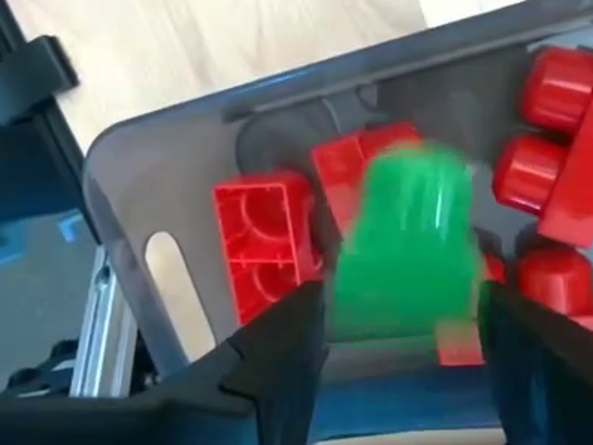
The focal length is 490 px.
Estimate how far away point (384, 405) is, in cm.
24.2
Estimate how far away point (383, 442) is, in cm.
26.0
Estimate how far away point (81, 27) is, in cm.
23.5
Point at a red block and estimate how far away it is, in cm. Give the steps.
Pixel: (260, 202)
Edges: (225, 253), (310, 237)
Size in pixels = sqrt((310 - 225)^2 + (253 - 237)^2) = 86 px
Physical size ≈ 3.6 cm
Distance = focal length * physical size / size in pixels = 490 * 3.6 / 86 = 20.5 cm
